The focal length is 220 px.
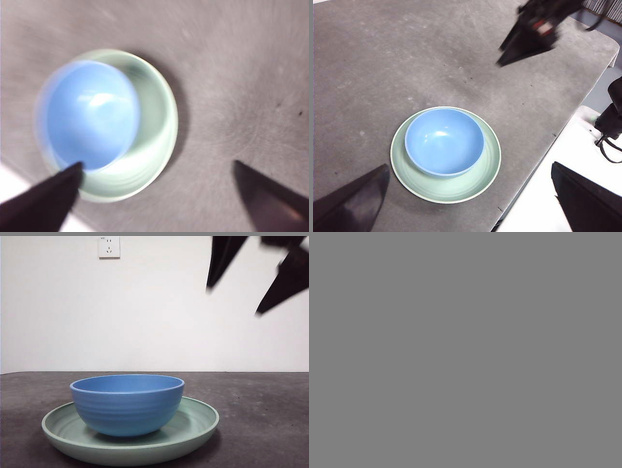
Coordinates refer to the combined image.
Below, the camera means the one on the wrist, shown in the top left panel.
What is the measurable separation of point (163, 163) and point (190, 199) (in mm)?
56

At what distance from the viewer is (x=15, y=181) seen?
0.351 meters

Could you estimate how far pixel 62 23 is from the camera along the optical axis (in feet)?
1.162

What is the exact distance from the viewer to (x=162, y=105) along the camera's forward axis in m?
0.284

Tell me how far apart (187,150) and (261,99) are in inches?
4.21

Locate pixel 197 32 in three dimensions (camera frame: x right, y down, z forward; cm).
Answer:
(5.1, -10.9, 28.6)

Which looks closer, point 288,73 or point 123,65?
point 288,73

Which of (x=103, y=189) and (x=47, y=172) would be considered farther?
(x=47, y=172)

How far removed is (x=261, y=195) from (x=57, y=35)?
373 millimetres

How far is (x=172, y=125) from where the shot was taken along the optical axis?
0.908 feet

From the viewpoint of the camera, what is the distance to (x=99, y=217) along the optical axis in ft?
0.996

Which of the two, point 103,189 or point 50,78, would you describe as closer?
point 103,189

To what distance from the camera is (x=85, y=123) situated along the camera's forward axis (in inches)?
12.19

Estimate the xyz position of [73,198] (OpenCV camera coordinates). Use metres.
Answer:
(-0.043, 0.042, 0.109)

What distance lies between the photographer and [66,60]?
346 millimetres

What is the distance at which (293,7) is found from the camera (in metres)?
0.257

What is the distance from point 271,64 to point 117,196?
0.805ft
